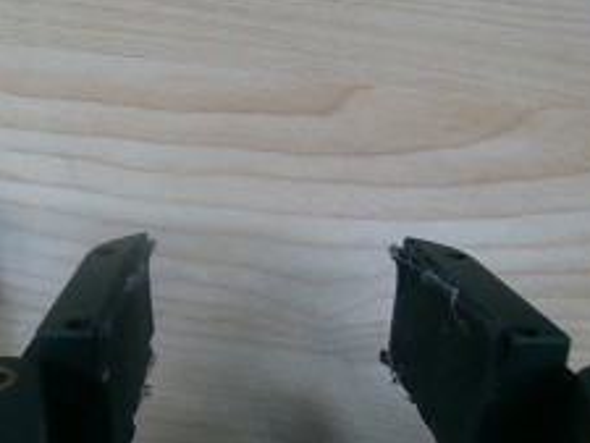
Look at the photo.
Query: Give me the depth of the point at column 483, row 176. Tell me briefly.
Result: 0.167 meters from the camera.
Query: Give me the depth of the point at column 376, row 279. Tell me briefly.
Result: 0.144 meters from the camera.
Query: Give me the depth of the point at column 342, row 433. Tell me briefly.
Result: 0.123 meters from the camera.
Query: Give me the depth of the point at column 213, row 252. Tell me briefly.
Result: 0.140 meters from the camera.
